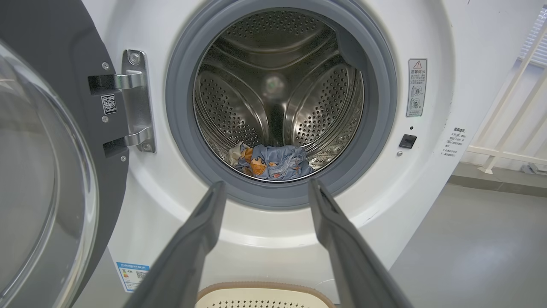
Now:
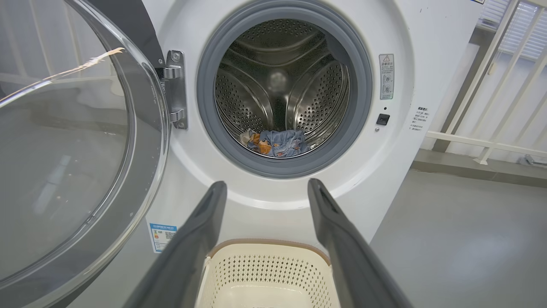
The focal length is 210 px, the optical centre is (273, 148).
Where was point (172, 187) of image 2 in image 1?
[140, 222]
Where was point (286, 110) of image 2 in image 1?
[284, 119]
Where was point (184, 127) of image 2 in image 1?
[151, 150]
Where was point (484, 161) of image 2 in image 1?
[489, 170]
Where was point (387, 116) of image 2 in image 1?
[413, 138]
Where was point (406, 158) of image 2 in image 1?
[434, 188]
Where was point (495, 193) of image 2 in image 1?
[502, 205]
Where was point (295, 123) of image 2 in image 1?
[294, 134]
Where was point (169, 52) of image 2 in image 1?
[125, 52]
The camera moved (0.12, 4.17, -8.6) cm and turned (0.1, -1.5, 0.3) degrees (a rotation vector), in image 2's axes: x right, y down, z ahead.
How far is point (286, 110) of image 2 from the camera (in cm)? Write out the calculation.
Match in image 1: (284, 119)
Lens distortion: small
Corrected for the turn = (284, 119) rotated by (-0.1, 1.5, -0.3) degrees = (289, 119)
Parallax in y = 119 - 110 = 9 px, too small to triangulate
Estimated depth ≈ 63.4 cm
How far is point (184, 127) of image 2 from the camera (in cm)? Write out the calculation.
Match in image 1: (151, 150)
Lens distortion: small
Corrected for the turn = (151, 150) rotated by (-0.1, 1.5, -0.3) degrees = (158, 151)
Parallax in x = 158 - 184 = -26 px
Pixels from centre = 158 - 273 = -115 px
Depth = (focal length × move right - pixels from centre × move ahead) / parallax = (210 × 0.12 - (-115) × (-8.6)) / (-26) = (25.2 - 989) / (-26) = -963.8 / (-26) = 37.1 cm
